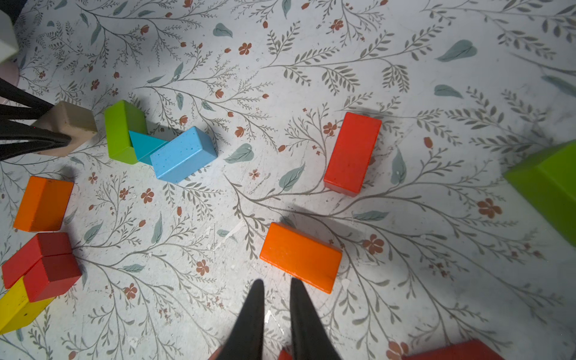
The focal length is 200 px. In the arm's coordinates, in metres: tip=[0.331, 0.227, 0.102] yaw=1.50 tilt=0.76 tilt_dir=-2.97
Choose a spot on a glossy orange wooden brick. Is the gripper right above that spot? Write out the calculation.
Glossy orange wooden brick: pixel (295, 251)
Where the gripper would land: (298, 270)
Offset right in the picture ≈ -0.003 m
Offset up in the picture ≈ 0.012 m
Picture right, in the arm's axes = (cos(yaw), sin(yaw)) = (cos(1.50), sin(1.50)) = (0.071, 0.997)
Picture up, in the arm's axes = (-sin(yaw), cos(yaw)) = (-0.997, 0.071)
Move = offset right * picture right + offset up * picture up = -0.003 * (0.071, 0.997) + 0.012 * (-0.997, 0.071) = (-0.012, -0.002) m
Target = tip + move = (0.331, 0.227) + (-0.012, -0.002) = (0.319, 0.225) m
Distance to move = sqrt((-0.012)^2 + (-0.002)^2) = 0.012 m
Lined up (within 0.02 m)? 0.012 < 0.02, so yes
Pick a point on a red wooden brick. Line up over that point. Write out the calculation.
Red wooden brick: pixel (346, 169)
Where the gripper would land: (298, 270)
Offset right in the picture ≈ 0.041 m
Offset up in the picture ≈ 0.071 m
Picture right, in the arm's axes = (cos(yaw), sin(yaw)) = (cos(1.50), sin(1.50)) = (0.071, 0.997)
Picture up, in the arm's axes = (-sin(yaw), cos(yaw)) = (-0.997, 0.071)
Move = offset right * picture right + offset up * picture up = 0.041 * (0.071, 0.997) + 0.071 * (-0.997, 0.071) = (-0.068, 0.046) m
Target = tip + move = (0.331, 0.227) + (-0.068, 0.046) = (0.263, 0.273) m
Distance to move = sqrt((-0.068)^2 + 0.046^2) = 0.082 m
Lined up before moving (within 0.02 m)? 0.082 >= 0.02, so no
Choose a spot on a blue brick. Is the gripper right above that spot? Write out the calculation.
Blue brick: pixel (187, 154)
Where the gripper would land: (298, 270)
Offset right in the picture ≈ -0.109 m
Offset up in the picture ≈ 0.096 m
Picture right, in the arm's axes = (cos(yaw), sin(yaw)) = (cos(1.50), sin(1.50)) = (0.071, 0.997)
Picture up, in the arm's axes = (-sin(yaw), cos(yaw)) = (-0.997, 0.071)
Move = offset right * picture right + offset up * picture up = -0.109 * (0.071, 0.997) + 0.096 * (-0.997, 0.071) = (-0.103, -0.102) m
Target = tip + move = (0.331, 0.227) + (-0.103, -0.102) = (0.228, 0.125) m
Distance to move = sqrt((-0.103)^2 + (-0.102)^2) = 0.145 m
Lined up (within 0.02 m)? 0.145 >= 0.02, so no
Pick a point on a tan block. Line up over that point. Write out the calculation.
Tan block: pixel (69, 119)
Where the gripper would land: (298, 270)
Offset right in the picture ≈ -0.239 m
Offset up in the picture ≈ 0.133 m
Picture right, in the arm's axes = (cos(yaw), sin(yaw)) = (cos(1.50), sin(1.50)) = (0.071, 0.997)
Picture up, in the arm's axes = (-sin(yaw), cos(yaw)) = (-0.997, 0.071)
Move = offset right * picture right + offset up * picture up = -0.239 * (0.071, 0.997) + 0.133 * (-0.997, 0.071) = (-0.150, -0.229) m
Target = tip + move = (0.331, 0.227) + (-0.150, -0.229) = (0.181, -0.002) m
Distance to move = sqrt((-0.150)^2 + (-0.229)^2) = 0.274 m
Lined up before moving (within 0.02 m)? 0.274 >= 0.02, so no
